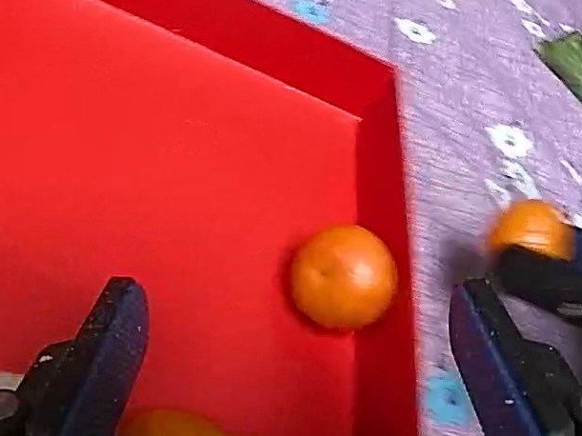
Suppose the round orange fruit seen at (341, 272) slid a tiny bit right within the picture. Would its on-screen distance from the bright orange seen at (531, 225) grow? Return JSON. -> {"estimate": "no"}
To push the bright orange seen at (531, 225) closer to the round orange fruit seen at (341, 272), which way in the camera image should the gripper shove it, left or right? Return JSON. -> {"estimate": "left"}
